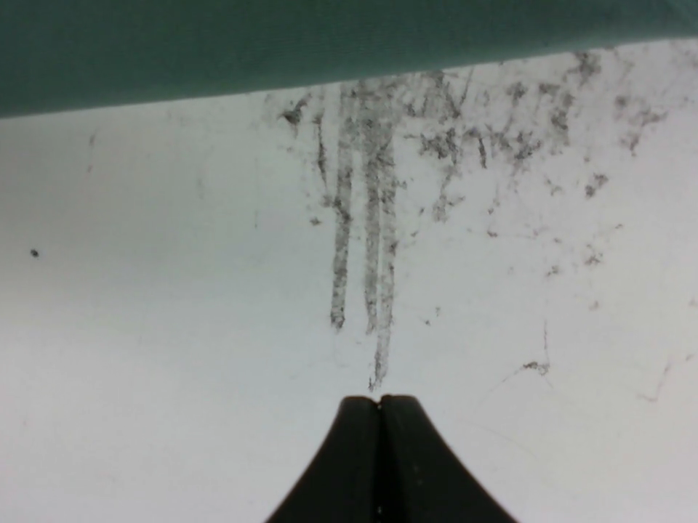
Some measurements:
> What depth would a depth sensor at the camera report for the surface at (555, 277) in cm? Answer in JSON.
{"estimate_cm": 18.3}
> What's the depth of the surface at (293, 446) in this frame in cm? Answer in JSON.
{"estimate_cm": 21.5}
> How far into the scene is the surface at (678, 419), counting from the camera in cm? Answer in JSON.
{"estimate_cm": 18.5}
